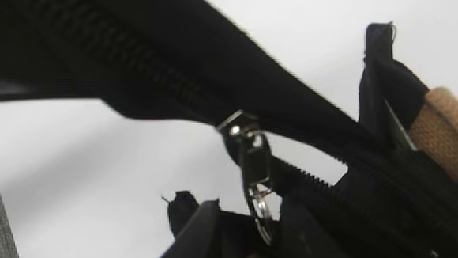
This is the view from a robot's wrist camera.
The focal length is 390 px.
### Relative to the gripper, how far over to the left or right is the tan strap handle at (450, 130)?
7.1 cm to the right

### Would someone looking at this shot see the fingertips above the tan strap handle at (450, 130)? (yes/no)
no

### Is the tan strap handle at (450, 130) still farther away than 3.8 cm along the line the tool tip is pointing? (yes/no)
no

